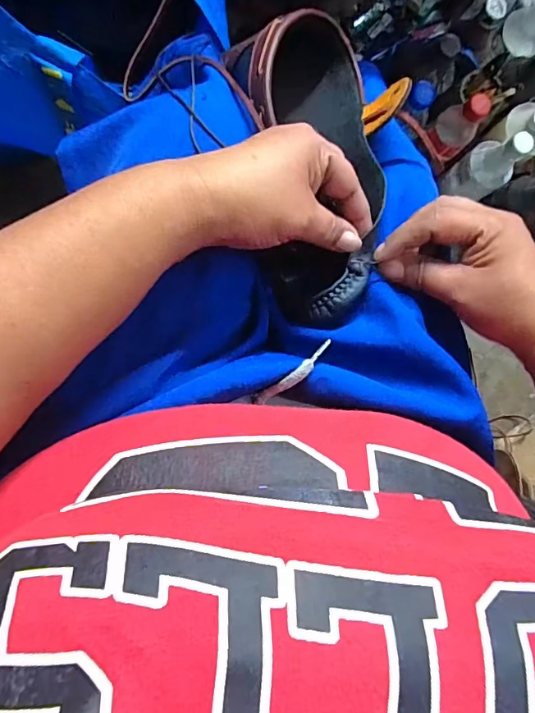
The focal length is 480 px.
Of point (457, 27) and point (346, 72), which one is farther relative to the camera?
point (457, 27)

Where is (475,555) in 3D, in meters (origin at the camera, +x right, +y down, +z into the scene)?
(0.067, 0.064, 0.154)

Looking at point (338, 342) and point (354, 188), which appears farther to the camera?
point (338, 342)

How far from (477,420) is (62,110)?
455mm

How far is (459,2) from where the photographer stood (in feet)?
2.31

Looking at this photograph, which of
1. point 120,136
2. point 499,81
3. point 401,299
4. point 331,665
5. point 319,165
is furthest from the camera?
point 499,81

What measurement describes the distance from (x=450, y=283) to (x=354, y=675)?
0.24 meters

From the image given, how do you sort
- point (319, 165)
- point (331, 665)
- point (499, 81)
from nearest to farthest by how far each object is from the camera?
point (331, 665) → point (319, 165) → point (499, 81)

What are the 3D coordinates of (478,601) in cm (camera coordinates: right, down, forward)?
(6.4, 7.4, 14.3)

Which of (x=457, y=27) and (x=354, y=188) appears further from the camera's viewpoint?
(x=457, y=27)

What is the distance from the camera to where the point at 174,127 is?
0.33 meters

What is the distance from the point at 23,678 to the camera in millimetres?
115

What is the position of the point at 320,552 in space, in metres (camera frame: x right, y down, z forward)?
(0.016, 0.060, 0.146)

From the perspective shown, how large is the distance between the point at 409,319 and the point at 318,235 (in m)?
0.08

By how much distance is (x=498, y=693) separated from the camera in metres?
0.13

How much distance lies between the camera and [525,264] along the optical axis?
11.24 inches

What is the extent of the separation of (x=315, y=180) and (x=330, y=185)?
0.60 inches

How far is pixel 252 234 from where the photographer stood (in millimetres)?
259

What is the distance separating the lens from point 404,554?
0.15 metres

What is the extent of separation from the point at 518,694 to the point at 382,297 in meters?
0.23

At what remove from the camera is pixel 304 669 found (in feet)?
0.41

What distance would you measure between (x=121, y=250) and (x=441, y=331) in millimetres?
255

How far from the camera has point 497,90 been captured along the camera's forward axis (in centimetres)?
67.4
